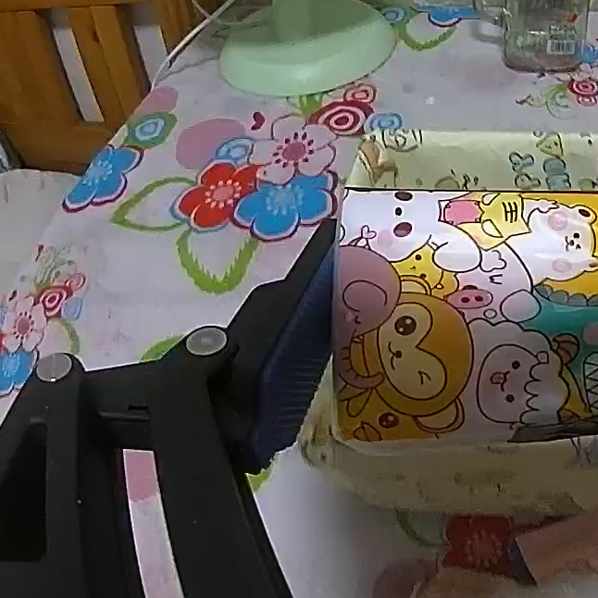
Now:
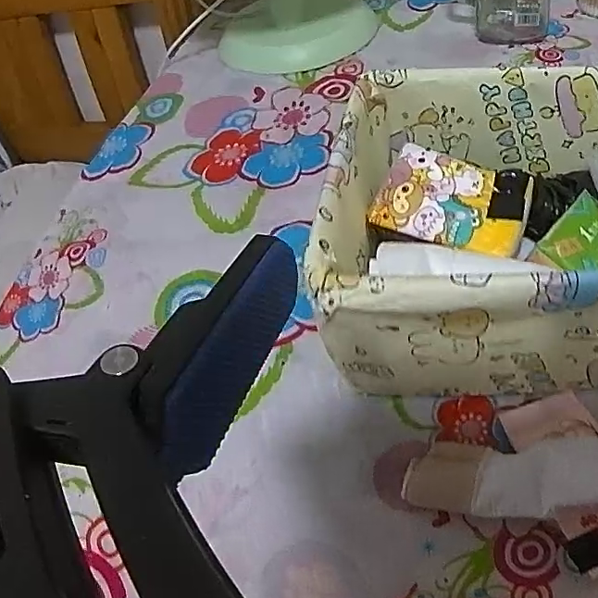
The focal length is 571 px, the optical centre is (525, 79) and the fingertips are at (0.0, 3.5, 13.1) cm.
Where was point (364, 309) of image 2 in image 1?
[365, 459]
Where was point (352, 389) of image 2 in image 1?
[351, 497]
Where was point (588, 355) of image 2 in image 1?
out of view
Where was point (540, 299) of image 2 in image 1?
[578, 460]
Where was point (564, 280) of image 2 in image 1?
out of view
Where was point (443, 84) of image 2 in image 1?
[466, 151]
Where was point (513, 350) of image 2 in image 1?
[538, 491]
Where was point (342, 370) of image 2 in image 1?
[339, 486]
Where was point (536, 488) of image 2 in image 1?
out of view
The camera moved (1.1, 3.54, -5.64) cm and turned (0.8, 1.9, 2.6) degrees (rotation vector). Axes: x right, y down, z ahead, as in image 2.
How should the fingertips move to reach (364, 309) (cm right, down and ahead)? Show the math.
In image 1: (365, 459)
Lens distortion: too large to triangulate
Estimated depth ≈ 19.0 cm
Right of the camera ≈ -5.9 cm
Down from the camera ≈ 8.4 cm
From the fingertips = (right, down, depth) - fingertips = (-5.9, 8.4, 19.0) - (0.0, 3.5, 13.1) = (-5.9, 4.9, 5.9) cm
Between the fingers? no
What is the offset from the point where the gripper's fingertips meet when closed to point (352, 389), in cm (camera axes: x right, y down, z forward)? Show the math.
In image 1: (351, 497)
Lens distortion: too large to triangulate
Estimated depth ≈ 24.1 cm
Right of the camera ≈ -8.5 cm
Down from the camera ≈ 15.2 cm
From the fingertips = (right, down, depth) - fingertips = (-8.5, 15.2, 24.1) - (0.0, 3.5, 13.1) = (-8.5, 11.7, 11.0) cm
Between the fingers? no
